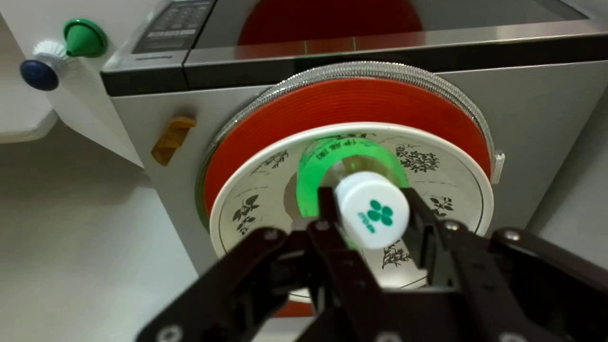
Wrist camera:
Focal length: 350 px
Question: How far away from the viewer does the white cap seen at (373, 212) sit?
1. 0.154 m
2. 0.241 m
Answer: 1. 0.154 m

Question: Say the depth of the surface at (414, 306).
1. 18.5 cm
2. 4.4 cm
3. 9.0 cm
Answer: 3. 9.0 cm

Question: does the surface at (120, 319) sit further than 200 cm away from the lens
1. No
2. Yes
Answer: 1. No

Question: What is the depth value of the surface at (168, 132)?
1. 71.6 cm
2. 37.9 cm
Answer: 2. 37.9 cm

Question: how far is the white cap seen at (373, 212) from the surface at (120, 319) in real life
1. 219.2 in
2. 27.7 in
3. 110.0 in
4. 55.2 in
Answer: 2. 27.7 in

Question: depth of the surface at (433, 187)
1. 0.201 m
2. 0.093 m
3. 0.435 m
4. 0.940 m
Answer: 3. 0.435 m

